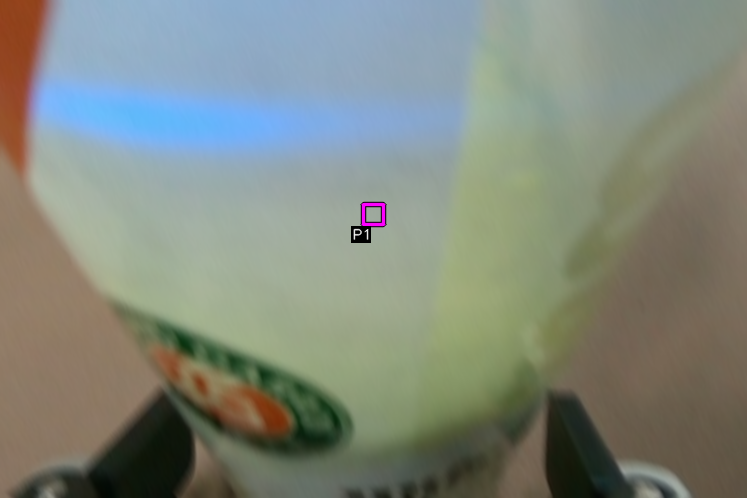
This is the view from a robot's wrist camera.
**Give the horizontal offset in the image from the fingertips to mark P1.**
0.007 m to the right

